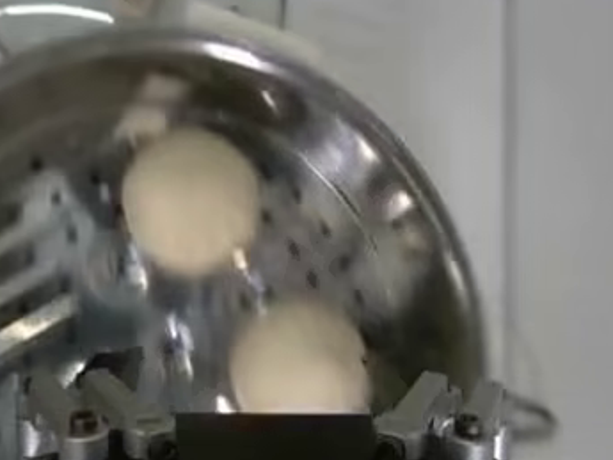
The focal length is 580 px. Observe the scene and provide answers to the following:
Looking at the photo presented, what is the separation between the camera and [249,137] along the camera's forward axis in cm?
33.6

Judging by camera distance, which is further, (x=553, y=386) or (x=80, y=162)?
(x=553, y=386)

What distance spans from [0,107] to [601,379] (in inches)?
17.82

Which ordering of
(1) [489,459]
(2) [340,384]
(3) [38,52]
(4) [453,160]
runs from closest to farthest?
(1) [489,459] → (3) [38,52] → (2) [340,384] → (4) [453,160]

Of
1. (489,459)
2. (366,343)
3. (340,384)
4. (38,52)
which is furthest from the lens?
(366,343)

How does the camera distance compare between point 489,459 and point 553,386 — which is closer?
point 489,459

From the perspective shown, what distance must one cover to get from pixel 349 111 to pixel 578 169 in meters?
0.320

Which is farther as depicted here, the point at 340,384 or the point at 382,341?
the point at 382,341

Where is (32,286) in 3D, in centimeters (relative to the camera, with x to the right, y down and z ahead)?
(-14.4, 3.0, 29.0)

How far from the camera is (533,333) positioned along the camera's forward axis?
21.42 inches

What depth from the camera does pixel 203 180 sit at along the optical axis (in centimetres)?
29.9

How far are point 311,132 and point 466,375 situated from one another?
0.145 meters

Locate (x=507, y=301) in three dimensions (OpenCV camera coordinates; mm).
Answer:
(184, 66, 571)

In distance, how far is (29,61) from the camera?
0.799ft

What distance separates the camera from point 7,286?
28.6 cm

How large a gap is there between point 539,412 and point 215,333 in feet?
1.088

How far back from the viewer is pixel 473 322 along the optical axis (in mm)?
294

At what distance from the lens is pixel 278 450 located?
0.151 m

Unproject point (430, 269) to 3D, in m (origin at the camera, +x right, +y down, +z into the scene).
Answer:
(0.061, 0.019, 0.303)

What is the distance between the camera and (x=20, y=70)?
0.242 meters

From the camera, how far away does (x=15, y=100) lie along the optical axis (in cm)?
25.7

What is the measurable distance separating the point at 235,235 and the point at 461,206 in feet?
1.078

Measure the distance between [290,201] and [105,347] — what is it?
133 mm
